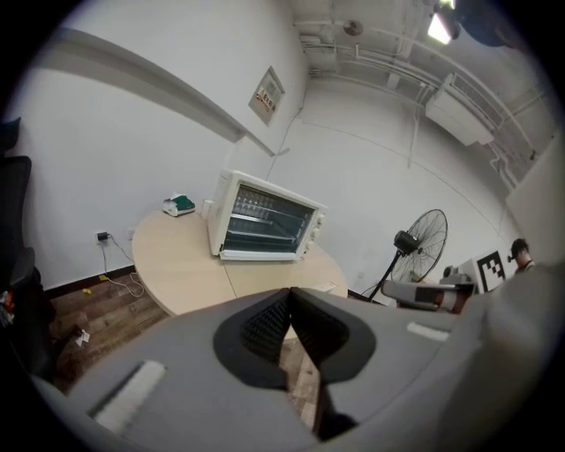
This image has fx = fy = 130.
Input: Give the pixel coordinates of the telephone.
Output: telephone not found
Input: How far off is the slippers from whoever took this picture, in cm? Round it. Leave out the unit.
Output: no slippers visible
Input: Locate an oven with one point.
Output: (262, 222)
